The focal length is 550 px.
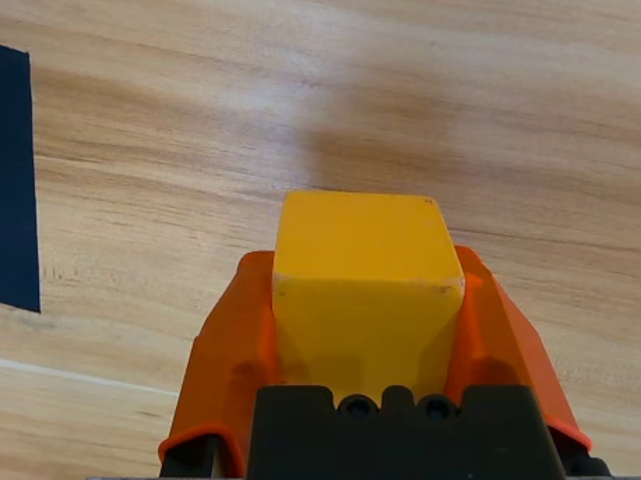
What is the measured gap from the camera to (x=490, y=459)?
71mm

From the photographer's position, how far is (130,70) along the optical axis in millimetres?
180

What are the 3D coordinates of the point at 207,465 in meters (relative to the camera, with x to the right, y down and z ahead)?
(-0.018, 0.035, 0.086)

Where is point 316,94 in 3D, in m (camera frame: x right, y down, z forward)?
(-0.001, -0.047, 0.178)

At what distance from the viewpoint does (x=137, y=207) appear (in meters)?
0.200

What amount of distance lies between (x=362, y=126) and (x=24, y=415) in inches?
7.83

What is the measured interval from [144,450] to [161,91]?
0.534 ft

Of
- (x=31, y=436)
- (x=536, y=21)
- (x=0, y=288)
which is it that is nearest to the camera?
(x=536, y=21)

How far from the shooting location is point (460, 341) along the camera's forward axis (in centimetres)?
11.4

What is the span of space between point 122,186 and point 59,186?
0.078 feet

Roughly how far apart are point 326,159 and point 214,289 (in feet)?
0.222

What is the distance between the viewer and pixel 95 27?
0.175m

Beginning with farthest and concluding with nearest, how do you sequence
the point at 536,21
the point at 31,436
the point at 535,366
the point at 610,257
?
the point at 31,436 > the point at 610,257 > the point at 536,21 > the point at 535,366

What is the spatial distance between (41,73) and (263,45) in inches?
2.99

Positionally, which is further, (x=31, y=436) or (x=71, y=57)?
(x=31, y=436)

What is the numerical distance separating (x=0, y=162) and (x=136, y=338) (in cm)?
8.3

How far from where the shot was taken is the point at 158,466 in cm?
25.4

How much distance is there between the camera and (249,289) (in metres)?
0.122

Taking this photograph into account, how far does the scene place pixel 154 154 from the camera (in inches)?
7.54

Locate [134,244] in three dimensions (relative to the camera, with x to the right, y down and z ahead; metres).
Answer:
(-0.070, 0.002, 0.207)

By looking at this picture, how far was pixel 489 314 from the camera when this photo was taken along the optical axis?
11.2 centimetres

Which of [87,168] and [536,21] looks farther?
[87,168]
